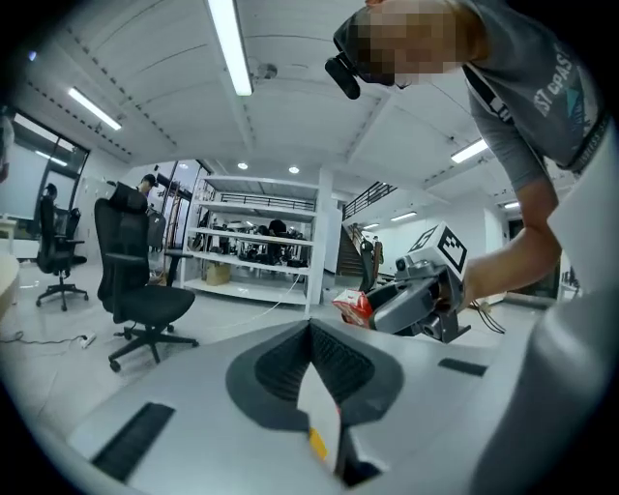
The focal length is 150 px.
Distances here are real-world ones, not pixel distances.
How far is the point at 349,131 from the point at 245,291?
3.200 meters

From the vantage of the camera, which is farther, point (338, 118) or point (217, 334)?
point (338, 118)

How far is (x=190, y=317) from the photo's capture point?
1.267m

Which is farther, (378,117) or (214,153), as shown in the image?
(214,153)

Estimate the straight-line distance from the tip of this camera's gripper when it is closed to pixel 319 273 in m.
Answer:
2.390

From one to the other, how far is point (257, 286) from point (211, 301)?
0.870 m

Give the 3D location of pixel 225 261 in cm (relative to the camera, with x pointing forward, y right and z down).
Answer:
(201.5, -125.8, 23.3)

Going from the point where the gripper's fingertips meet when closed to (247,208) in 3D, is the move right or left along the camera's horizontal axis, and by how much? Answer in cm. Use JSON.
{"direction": "left", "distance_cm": 94.5}

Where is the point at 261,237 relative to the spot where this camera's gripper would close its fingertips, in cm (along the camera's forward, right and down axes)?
(190.4, -68.8, -17.8)

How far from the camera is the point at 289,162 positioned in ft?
9.185

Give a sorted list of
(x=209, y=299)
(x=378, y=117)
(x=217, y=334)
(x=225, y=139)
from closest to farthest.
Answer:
(x=217, y=334), (x=378, y=117), (x=209, y=299), (x=225, y=139)

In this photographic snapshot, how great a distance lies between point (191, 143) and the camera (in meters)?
2.298

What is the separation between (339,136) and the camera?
2.237 meters

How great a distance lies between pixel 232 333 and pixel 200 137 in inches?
141.61

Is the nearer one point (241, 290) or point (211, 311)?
point (211, 311)

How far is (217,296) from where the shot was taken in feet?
6.865

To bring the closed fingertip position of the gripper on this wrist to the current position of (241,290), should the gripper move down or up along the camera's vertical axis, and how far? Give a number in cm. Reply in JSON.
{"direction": "down", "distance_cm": 67.4}

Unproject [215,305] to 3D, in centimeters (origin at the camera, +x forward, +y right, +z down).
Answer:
(176.7, -132.9, 83.5)

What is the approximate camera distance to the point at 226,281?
7.805 feet

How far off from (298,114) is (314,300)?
10.145ft

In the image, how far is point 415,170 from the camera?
2.728m

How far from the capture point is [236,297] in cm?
222.9

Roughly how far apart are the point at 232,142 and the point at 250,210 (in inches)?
70.15

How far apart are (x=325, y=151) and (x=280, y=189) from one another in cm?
136.3

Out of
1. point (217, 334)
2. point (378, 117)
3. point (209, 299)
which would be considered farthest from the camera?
point (209, 299)

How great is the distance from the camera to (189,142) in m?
2.253

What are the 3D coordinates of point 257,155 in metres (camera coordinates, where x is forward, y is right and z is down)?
(2.644, -1.070, -1.892)
